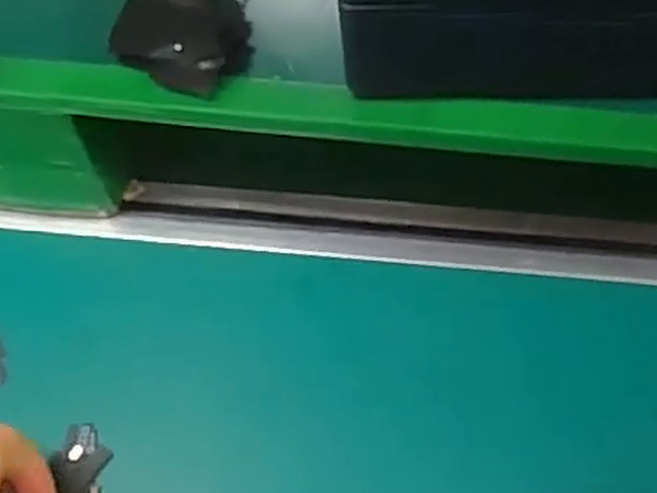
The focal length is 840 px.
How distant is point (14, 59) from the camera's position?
391 millimetres

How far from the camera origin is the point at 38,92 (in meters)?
0.399

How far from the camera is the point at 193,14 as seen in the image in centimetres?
39.9

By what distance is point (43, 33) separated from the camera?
0.406 metres

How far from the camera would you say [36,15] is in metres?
0.415

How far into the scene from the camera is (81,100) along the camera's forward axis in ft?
1.301
